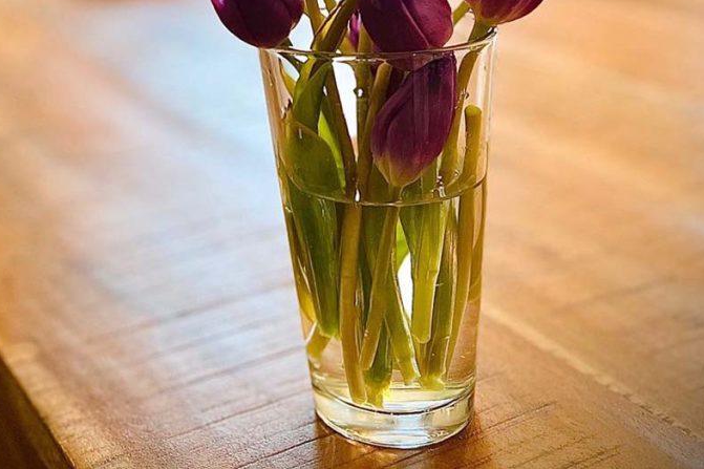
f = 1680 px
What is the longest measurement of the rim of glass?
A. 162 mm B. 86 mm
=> B. 86 mm
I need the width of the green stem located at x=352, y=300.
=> 7 mm
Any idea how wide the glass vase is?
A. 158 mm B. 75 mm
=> B. 75 mm
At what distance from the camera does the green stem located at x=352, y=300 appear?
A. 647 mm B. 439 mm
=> A. 647 mm
